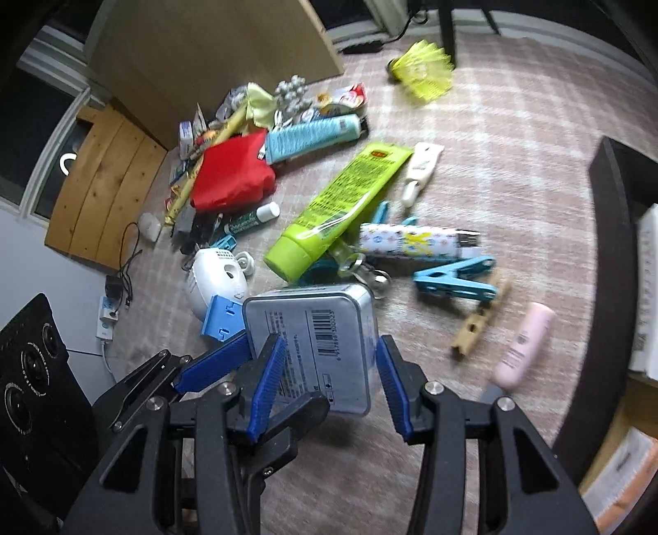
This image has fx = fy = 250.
Operator: In terms of distance from the camera, does the point at (504, 201) exceed the point at (219, 154)?
Robot: no
Operator: Find the depth of the point at (413, 121). Measure in centimetres. Use a full sentence.
Robot: The camera is separated from the point at (413, 121) by 20.3 cm.
Operator: Need the farther of the point at (466, 115) and the point at (466, 263) from the camera. Use a full sentence.
Robot: Given the point at (466, 115) and the point at (466, 263), the farther one from the lens is the point at (466, 115).
Operator: Is it more than 10 cm from the camera to the point at (333, 73)?
Robot: yes
Operator: What's the range from the camera to the point at (391, 237) (centimetres)? Use a full sentence.
Robot: Measured from the camera, the point at (391, 237) is 16.3 cm away.
Operator: How far is the point at (219, 154) to the point at (333, 73) (centimetres)? Use a full sentence.
Robot: Going straight from the point at (219, 154) to the point at (333, 73) covers 19.6 cm.
Operator: What distance is there between the point at (466, 263) and the point at (413, 121) (centimetres)? Reply in plain English.
Robot: Straight-line distance, the point at (466, 263) to the point at (413, 121): 15.2 cm.
Operator: I want to know how far the point at (391, 237) is from the point at (466, 115). Measure in centimetres. Use a full sentence.
Robot: As the crow flies, the point at (391, 237) to the point at (466, 115) is 15.4 cm.
